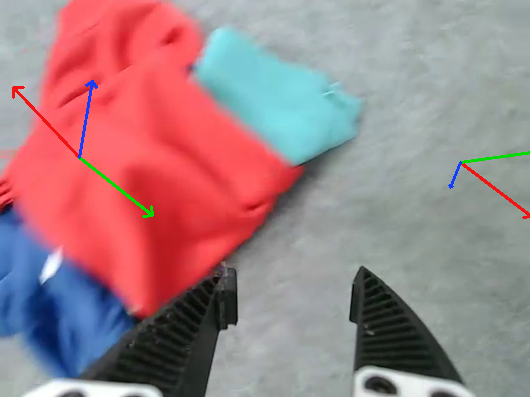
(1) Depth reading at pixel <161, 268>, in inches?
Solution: 8.7 inches
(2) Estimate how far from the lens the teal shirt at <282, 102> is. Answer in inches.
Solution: 9.2 inches
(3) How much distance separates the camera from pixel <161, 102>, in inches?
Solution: 8.7 inches
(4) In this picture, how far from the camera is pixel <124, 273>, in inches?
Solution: 8.3 inches
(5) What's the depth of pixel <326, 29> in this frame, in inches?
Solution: 10.0 inches
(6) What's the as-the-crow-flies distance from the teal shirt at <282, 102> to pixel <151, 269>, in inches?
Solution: 5.0 inches
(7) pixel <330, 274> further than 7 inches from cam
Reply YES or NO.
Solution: YES
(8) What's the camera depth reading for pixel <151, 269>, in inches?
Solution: 8.5 inches
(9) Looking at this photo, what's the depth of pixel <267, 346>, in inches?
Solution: 10.7 inches
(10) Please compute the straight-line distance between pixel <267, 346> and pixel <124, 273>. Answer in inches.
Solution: 4.7 inches
